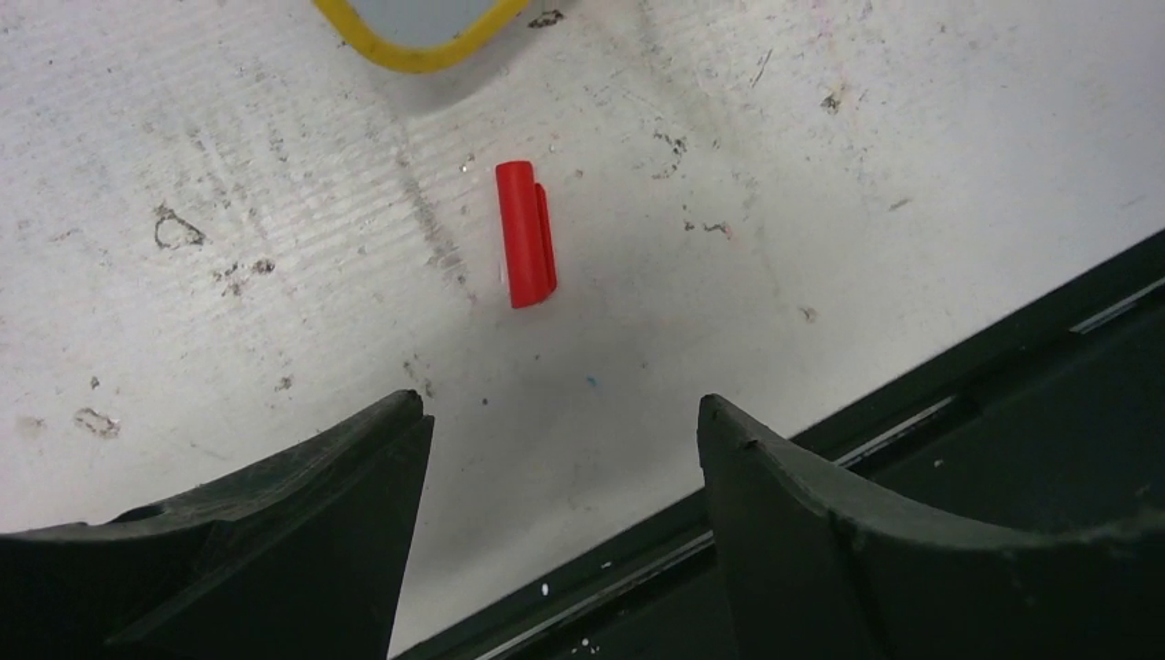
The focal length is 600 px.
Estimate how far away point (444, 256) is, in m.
0.178
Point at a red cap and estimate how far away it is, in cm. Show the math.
Location: (519, 193)
Opposite edges: (518, 162), (535, 302)
Size in pixels = √((535 - 518)² + (302 - 162)²) = 141 px
Physical size ≈ 4.1 cm
Depth = focal length · physical size / size in pixels = 600 · 4.1 / 141 = 17.4 cm
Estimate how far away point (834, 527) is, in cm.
6.7
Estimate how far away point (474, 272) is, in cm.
18.1
